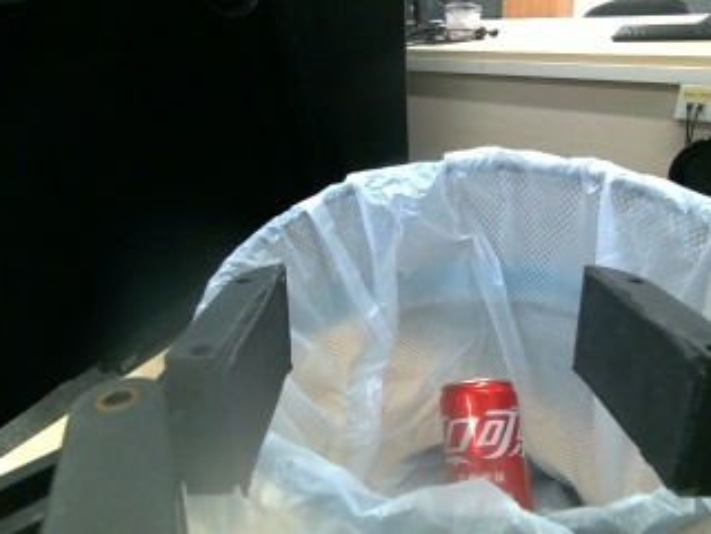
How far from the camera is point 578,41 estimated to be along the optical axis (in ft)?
4.561

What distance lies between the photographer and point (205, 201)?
1153mm

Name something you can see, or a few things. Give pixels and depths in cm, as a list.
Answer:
- lined bin (409, 223): 29.4 cm
- red can (487, 441): 32.9 cm

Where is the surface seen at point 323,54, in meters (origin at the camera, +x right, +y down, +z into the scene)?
(-0.073, -0.497, 1.136)

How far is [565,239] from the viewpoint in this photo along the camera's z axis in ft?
0.935

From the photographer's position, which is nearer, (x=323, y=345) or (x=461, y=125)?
(x=323, y=345)

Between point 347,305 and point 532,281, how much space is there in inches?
4.84

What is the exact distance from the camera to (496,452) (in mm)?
325

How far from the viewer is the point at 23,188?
92.3 cm

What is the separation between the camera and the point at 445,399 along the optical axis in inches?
14.07

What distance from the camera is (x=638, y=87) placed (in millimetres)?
1237

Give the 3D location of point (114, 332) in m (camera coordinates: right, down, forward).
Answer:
(-0.549, 0.150, 1.143)

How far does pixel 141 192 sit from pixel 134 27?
1.042 ft

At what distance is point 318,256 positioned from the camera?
0.287 meters

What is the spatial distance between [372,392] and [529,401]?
129 millimetres

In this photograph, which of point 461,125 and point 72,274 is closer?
point 72,274

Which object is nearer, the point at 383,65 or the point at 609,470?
the point at 609,470

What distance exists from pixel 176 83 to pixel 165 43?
75 mm
